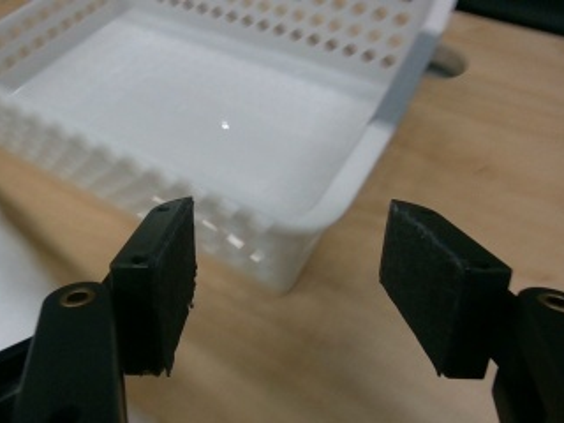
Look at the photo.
1. Let me know whether the point at (483, 311) is farther from the camera than 3.2 cm.
Options: Yes | No
Yes
2. Looking at this photo, what's the depth of the point at (318, 129)?
Options: 39.6 cm | 19.1 cm | 27.5 cm
27.5 cm
3. Looking at this photo, what's the depth of the point at (120, 138)?
Options: 26.3 cm | 13.5 cm | 3.5 cm | 6.9 cm
26.3 cm
4. Judging from the image, how far is the point at (120, 138) from the point at (397, 170)?
Options: 27.0 cm | 19.1 cm
19.1 cm
